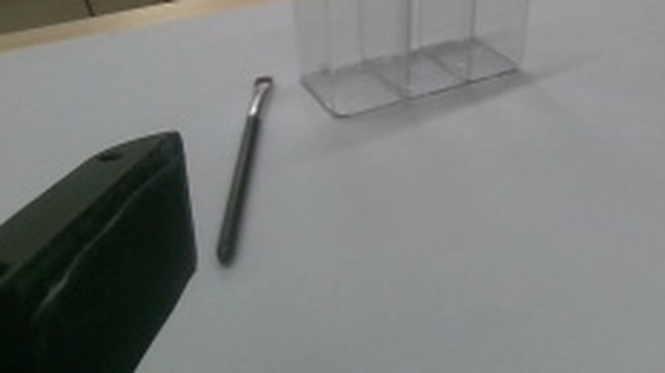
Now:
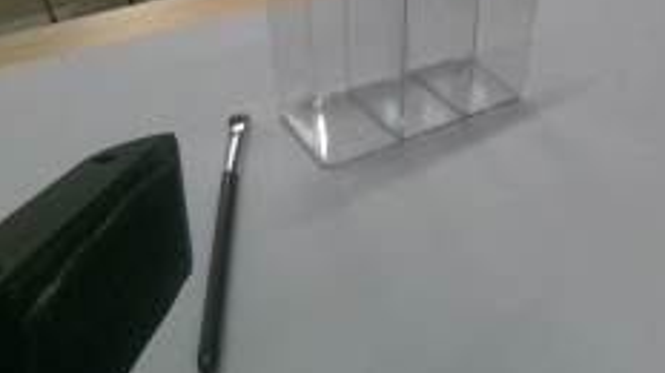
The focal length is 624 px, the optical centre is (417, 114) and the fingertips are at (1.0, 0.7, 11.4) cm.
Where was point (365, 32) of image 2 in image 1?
out of view
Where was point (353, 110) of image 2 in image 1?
[365, 69]
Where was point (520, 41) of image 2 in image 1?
[517, 15]
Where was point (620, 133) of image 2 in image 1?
[611, 99]
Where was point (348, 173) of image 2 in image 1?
[358, 124]
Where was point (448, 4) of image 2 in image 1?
out of view
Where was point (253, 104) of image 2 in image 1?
[276, 70]
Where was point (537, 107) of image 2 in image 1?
[535, 77]
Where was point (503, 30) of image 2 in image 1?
[501, 2]
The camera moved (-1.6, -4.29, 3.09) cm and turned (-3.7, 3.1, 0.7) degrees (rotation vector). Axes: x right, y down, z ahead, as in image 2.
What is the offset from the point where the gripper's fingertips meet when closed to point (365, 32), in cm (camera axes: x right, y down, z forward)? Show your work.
Same point in image 1: out of view, so can't triangulate
Depth by eye: about 26.6 cm
Right of the camera = (x - centre x) * depth / focal length = (365 - 417) * 26.6 / 624 = -2.2 cm
Down from the camera = (y - centre y) * depth / focal length = (32 - 114) * 26.6 / 624 = -3.5 cm
Offset = (right, down, depth) - fingertips = (-2.2, -3.5, 26.6) - (1.0, 0.7, 11.4) = (-3.2, -4.2, 15.2) cm
Between the fingers? no
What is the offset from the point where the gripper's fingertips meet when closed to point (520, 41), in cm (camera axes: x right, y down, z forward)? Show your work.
Same point in image 1: (517, 15)
Lens distortion: small
With the camera's turn undone = (517, 15) rotated by (3.7, -3.1, -0.7) degrees = (482, -27)
Parallax in y = -27 - 41 = -68 px
Pixels from centre = -27 - 114 = -141 px
Depth = (focal length * move down - pixels from centre * move ahead) / parallax = (624 * (-4.29) - (-141) * 3.09) / (-68) = (-2676.96 - (-435.69)) / (-68) = -2241.27 / (-68) = 33.0 cm
Right of the camera = (x - centre x) * depth / focal length = (520 - 417) * 33.0 / 624 = 5.4 cm
Down from the camera = (y - centre y) * depth / focal length = (41 - 114) * 33.0 / 624 = -3.9 cm
Offset = (right, down, depth) - fingertips = (5.4, -3.9, 33.0) - (1.0, 0.7, 11.4) = (4.4, -4.6, 21.6) cm
Between the fingers? no
